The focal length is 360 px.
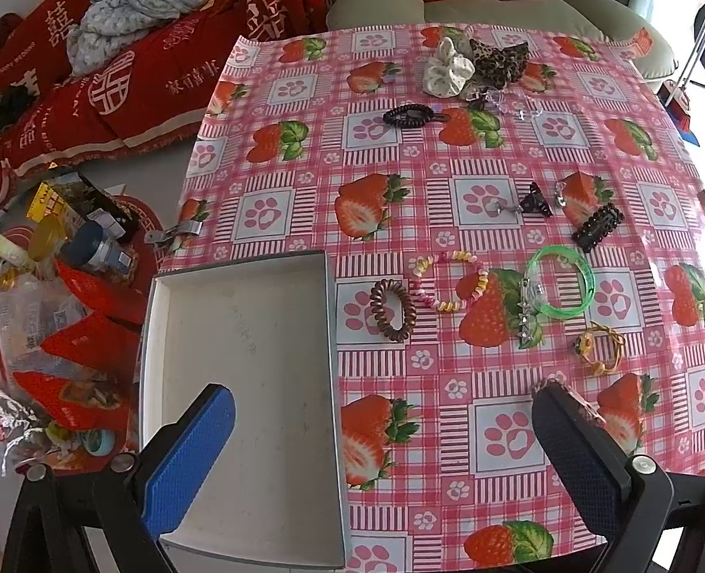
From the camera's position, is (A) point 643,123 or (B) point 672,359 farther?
(A) point 643,123

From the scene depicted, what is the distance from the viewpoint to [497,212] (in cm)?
35.8

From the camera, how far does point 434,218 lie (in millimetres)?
368

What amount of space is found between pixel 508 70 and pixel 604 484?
20.43 inches

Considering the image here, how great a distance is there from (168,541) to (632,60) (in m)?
1.05

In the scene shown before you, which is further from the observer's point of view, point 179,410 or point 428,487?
point 179,410

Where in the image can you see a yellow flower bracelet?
[601,348]

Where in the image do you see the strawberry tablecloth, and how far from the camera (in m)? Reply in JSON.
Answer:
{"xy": [499, 502], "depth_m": 0.255}

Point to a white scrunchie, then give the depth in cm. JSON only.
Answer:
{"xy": [448, 67], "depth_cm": 41.0}

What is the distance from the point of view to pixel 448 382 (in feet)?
1.00

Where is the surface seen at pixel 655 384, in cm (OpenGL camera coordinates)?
(30.8, -10.2, -25.6)

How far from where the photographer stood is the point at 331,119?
1.490 feet

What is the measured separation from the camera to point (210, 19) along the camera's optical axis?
2.869ft

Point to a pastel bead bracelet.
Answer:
(450,281)

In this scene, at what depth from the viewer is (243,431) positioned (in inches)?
12.38

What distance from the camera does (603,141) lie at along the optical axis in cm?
36.7

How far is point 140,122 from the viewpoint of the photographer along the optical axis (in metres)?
1.13

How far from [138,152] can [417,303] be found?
1.49 meters

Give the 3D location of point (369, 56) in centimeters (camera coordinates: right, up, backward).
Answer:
(2.1, 38.4, -50.4)

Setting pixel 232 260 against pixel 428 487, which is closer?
pixel 428 487

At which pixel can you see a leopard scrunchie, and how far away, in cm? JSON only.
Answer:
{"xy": [497, 59], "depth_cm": 41.1}

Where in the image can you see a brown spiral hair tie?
[392, 309]

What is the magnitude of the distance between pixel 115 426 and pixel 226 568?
58.5 centimetres
